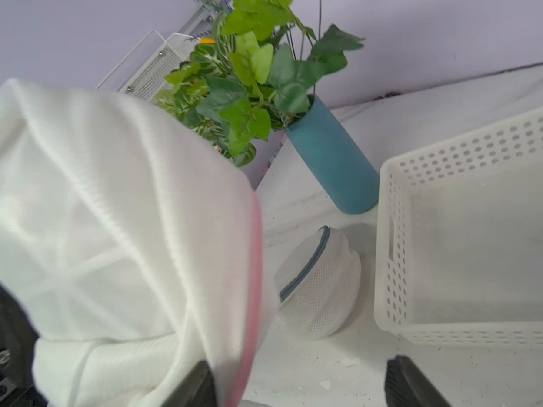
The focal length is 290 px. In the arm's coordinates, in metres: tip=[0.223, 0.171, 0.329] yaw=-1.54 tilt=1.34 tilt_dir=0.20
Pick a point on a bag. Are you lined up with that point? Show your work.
Bag: pixel (104, 245)
Spot straight below the gripper: below the image
Gap right in the image ≈ -0.040 m
Gap up in the image ≈ 0.029 m
Image right, in the arm's axes = (cos(yaw), sin(yaw)) = (cos(-1.54), sin(-1.54)) = (0.031, -1.000)
Image up, in the arm's axes = (-sin(yaw), cos(yaw)) = (1.000, 0.031)
Move = gap right · image right + gap up · image up = -0.040 · (0.031, -1.000) + 0.029 · (1.000, 0.031) = (0.028, 0.041) m
New position = tip + move = (0.223, 0.171) + (0.028, 0.041) = (0.251, 0.212) m
Distance to move = √(0.028² + 0.041²) = 0.050 m
Lined up (within 0.02 m)? 0.050 ≥ 0.02, so no
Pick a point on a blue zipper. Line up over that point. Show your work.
Blue zipper: pixel (308, 268)
Spot straight below the gripper: below the image
Gap right in the image ≈ -0.133 m
Gap up in the image ≈ 0.219 m
Image right, in the arm's axes = (cos(yaw), sin(yaw)) = (cos(-1.54), sin(-1.54)) = (0.031, -1.000)
Image up, in the arm's axes = (-sin(yaw), cos(yaw)) = (1.000, 0.031)
Move = gap right · image right + gap up · image up = -0.133 · (0.031, -1.000) + 0.219 · (1.000, 0.031) = (0.215, 0.140) m
New position = tip + move = (0.223, 0.171) + (0.215, 0.140) = (0.438, 0.311) m
Distance to move = √(0.215² + 0.140²) = 0.257 m
Lined up to begin with (within 0.02 m)? 0.257 ≥ 0.02, so no
